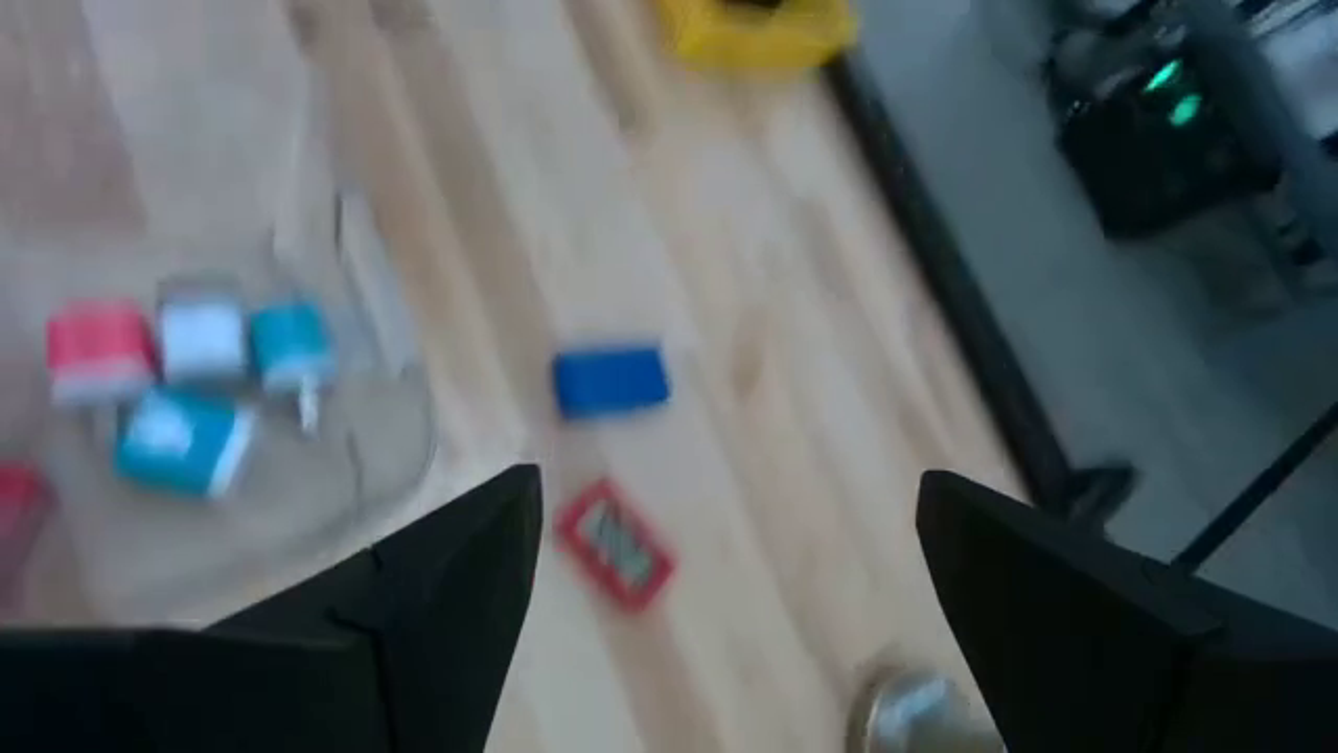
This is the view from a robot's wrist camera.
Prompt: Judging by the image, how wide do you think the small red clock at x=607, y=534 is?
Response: 39 millimetres.

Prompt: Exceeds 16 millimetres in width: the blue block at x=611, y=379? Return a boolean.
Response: True

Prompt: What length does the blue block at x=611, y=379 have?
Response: 64 millimetres.

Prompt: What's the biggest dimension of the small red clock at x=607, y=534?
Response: 62 millimetres.

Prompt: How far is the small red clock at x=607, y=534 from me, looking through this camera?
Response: 343 millimetres.

